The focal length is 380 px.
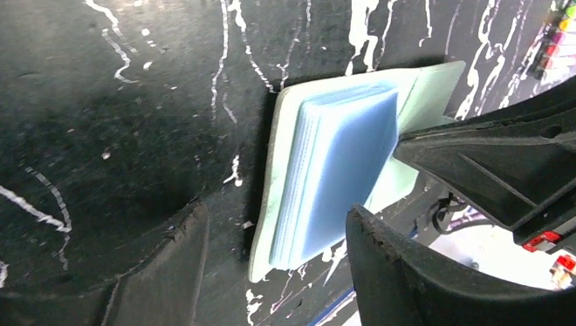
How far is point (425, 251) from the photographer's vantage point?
0.091 m

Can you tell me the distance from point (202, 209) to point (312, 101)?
0.060 metres

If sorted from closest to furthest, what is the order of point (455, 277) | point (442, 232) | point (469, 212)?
point (455, 277) → point (442, 232) → point (469, 212)

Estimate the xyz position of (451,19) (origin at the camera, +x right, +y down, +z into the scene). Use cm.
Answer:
(9.3, -8.2, 21.5)

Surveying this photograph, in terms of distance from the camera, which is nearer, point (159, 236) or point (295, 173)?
point (159, 236)

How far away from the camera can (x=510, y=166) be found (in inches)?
8.22

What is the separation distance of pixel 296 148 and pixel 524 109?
13.2 cm

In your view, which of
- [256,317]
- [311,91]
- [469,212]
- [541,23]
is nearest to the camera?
[311,91]

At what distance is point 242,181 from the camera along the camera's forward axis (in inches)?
6.27

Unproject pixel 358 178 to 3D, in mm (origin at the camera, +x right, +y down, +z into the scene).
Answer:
(37, 8, 199)

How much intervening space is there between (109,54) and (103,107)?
0.015 meters

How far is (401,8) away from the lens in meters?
0.176

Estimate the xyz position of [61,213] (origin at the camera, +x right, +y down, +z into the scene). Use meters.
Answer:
(-0.067, 0.015, 0.109)

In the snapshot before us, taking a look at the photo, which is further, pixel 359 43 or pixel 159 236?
pixel 359 43

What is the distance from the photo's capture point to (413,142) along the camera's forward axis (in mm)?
224

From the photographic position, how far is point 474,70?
0.277m

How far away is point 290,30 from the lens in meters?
0.135

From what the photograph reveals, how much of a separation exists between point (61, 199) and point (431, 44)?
7.75 inches

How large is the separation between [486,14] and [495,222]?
0.133 m

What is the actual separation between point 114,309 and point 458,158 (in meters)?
0.203

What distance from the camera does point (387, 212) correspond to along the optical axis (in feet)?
0.989

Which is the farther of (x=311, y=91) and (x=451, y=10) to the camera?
(x=451, y=10)

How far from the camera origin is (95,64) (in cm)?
9.5
